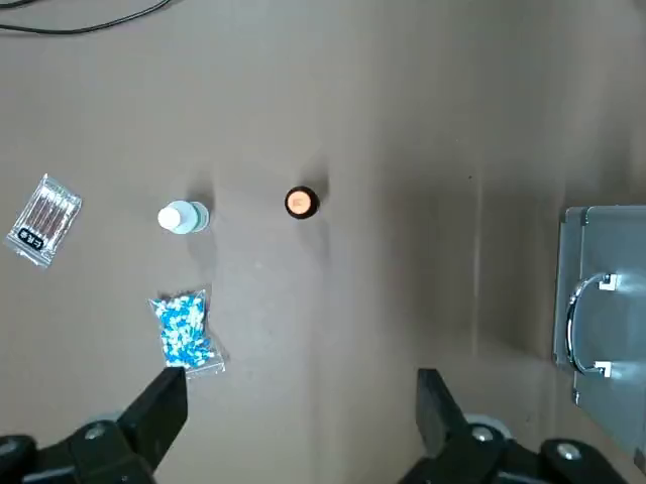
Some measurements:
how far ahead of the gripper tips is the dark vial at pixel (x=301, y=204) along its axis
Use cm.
Estimated 36.5 cm.
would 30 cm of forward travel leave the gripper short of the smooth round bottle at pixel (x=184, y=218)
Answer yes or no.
Yes
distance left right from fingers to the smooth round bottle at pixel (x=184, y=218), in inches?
Best guess: 7.4 in to the left.
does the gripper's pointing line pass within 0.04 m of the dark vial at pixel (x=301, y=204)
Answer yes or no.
No
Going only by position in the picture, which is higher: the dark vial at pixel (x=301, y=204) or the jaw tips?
The dark vial at pixel (x=301, y=204) is higher in the picture.
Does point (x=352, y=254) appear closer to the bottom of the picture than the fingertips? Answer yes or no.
No.
